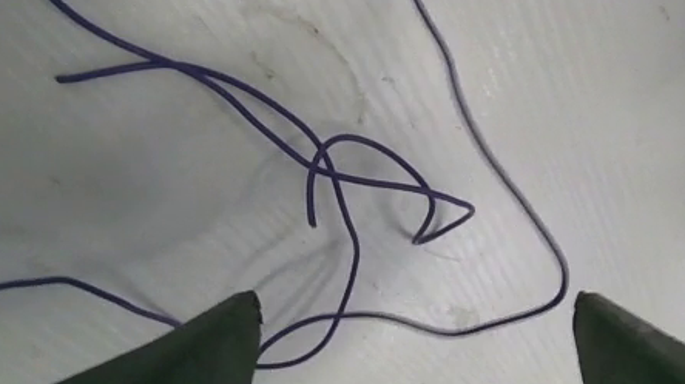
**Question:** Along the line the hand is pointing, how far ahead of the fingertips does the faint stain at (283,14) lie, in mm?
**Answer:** roughly 59 mm

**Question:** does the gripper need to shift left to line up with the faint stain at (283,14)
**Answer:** yes

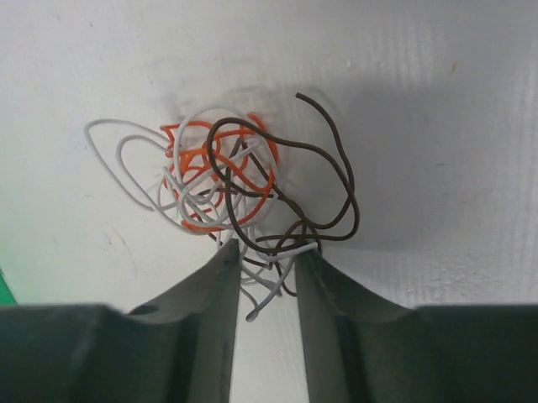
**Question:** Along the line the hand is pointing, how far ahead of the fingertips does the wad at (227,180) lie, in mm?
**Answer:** roughly 11 mm

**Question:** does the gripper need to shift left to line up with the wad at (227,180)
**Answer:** yes

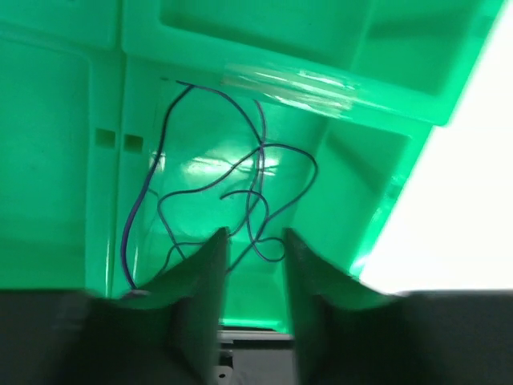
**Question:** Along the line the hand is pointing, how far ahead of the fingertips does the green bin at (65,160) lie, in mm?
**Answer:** roughly 53 mm

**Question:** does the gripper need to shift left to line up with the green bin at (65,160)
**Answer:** yes

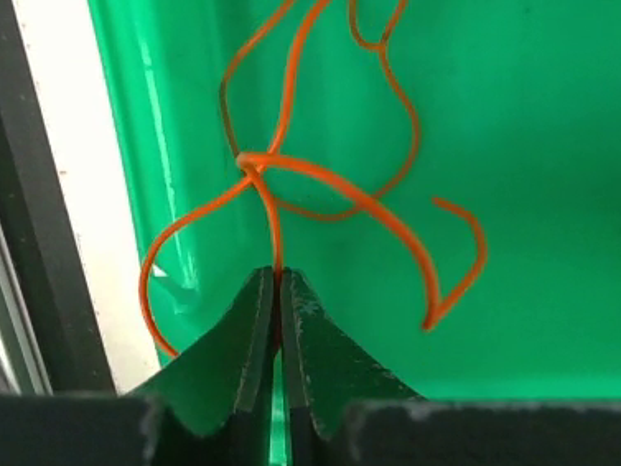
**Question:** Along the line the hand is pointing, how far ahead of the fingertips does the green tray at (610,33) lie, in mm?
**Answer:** roughly 66 mm

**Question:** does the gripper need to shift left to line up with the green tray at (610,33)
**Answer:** no

